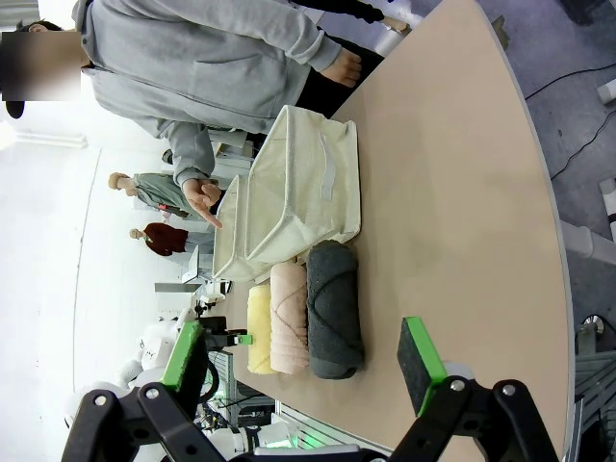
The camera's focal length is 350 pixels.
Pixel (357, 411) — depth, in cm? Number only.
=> 49.4
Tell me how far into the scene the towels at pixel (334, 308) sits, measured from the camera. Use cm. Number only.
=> 49.5
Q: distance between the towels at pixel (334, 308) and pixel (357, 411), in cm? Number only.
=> 17.2
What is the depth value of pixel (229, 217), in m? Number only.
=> 1.060
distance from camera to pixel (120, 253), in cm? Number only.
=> 469.9
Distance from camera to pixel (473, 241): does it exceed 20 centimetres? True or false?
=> True
